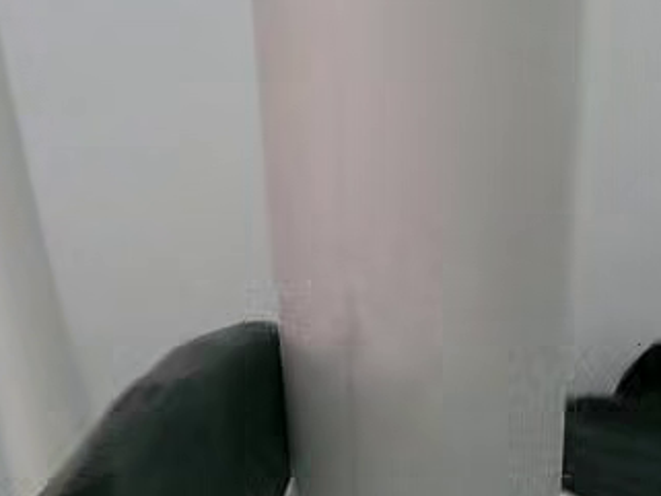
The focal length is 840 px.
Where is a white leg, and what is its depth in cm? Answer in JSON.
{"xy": [412, 313], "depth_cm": 8.1}
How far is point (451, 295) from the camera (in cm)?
8.1
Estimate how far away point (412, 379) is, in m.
0.083
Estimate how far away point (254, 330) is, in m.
0.091
